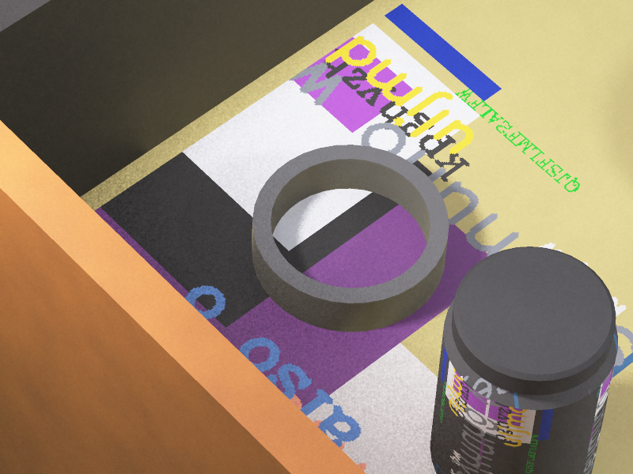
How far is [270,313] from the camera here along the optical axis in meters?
1.330

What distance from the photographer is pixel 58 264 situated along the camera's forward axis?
1.053 m

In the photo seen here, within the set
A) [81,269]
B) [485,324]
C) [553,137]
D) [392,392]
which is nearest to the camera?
[81,269]

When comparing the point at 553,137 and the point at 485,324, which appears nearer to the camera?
the point at 485,324

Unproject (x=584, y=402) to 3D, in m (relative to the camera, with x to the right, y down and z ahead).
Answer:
(0.114, 0.070, 1.194)

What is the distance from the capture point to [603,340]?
118.3 centimetres

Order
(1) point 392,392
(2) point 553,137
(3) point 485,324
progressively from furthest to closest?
1. (2) point 553,137
2. (1) point 392,392
3. (3) point 485,324

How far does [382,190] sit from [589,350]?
218mm

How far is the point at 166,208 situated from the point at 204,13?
9.9 cm

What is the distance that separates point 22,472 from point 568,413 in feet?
0.792

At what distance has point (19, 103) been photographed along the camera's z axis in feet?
4.183

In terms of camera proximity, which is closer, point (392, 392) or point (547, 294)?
point (547, 294)

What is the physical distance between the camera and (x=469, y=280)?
3.935ft

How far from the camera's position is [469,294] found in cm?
119.5

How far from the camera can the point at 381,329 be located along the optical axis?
4.352 ft

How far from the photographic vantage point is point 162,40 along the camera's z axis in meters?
1.327

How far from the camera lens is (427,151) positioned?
1.390 m

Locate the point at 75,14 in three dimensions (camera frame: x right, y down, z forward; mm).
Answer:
(-108, -100, 1260)

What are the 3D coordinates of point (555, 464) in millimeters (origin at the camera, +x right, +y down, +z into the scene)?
(104, 99, 1226)

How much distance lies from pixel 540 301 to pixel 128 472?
0.196m

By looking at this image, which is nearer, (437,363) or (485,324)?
(485,324)

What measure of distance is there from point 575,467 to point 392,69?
270mm

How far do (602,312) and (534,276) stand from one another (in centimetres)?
3.3
